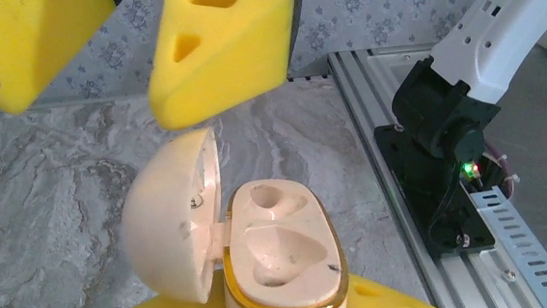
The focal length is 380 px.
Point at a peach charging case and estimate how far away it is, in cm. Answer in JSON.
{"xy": [275, 243], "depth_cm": 7.0}
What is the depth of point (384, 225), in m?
0.412
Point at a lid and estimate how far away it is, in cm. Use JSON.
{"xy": [172, 205], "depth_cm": 6.3}
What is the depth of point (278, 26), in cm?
8.0
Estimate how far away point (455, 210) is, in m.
0.404
